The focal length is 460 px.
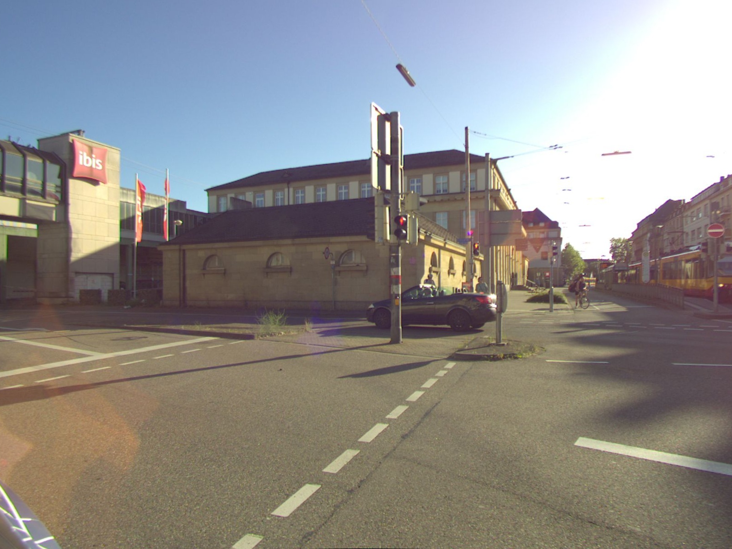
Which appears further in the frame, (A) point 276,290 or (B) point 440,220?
(B) point 440,220

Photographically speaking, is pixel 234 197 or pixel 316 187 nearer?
pixel 316 187

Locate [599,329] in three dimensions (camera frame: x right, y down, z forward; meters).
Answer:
(6.44, 1.48, 12.58)

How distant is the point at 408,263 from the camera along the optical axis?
21.2 metres

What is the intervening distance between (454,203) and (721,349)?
39.1m

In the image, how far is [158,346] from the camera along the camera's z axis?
34.5 feet

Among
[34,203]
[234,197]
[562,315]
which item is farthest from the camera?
[234,197]

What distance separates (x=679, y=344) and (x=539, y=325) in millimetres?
4902

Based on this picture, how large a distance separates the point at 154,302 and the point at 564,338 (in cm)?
2445

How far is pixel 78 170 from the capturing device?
31.2 m

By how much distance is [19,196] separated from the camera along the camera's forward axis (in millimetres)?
28446

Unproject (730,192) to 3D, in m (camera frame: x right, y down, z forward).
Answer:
(51.66, -11.24, 64.20)

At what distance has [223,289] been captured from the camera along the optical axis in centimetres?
2534

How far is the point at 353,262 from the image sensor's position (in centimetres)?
2259

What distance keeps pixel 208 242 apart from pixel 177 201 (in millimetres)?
27575

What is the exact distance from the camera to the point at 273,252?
24.1m

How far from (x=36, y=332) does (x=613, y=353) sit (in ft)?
52.3

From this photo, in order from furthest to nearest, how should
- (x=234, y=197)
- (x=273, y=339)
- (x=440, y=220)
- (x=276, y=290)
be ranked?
(x=234, y=197) > (x=440, y=220) > (x=276, y=290) > (x=273, y=339)

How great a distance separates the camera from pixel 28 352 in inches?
392

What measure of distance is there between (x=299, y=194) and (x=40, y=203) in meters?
28.5

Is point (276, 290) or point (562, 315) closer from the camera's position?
point (562, 315)

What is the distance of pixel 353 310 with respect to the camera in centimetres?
2221

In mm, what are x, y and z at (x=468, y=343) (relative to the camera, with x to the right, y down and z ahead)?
(2099, 1371, 9382)
